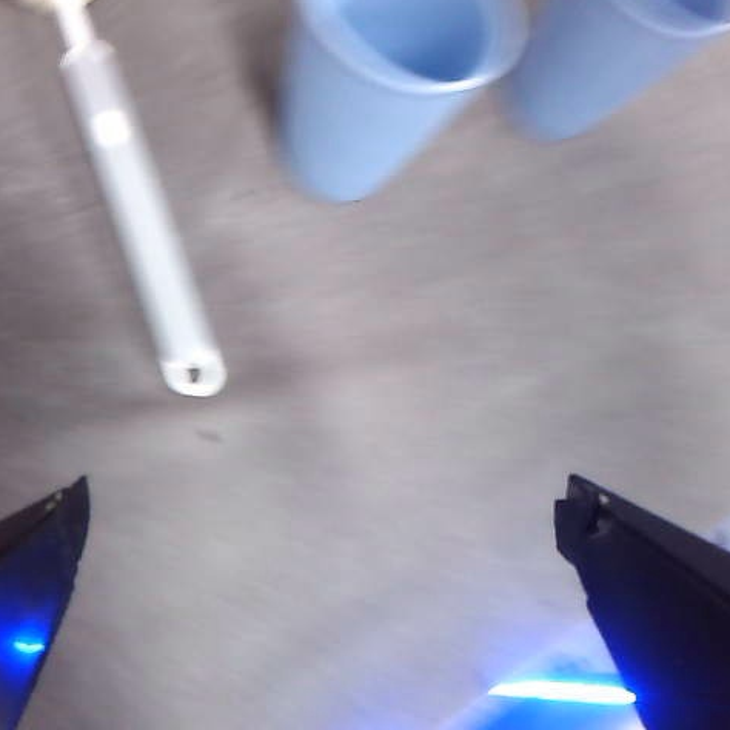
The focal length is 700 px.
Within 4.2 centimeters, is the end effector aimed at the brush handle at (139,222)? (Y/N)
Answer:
N.
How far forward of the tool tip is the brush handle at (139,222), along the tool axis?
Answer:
About 19.6 centimeters.
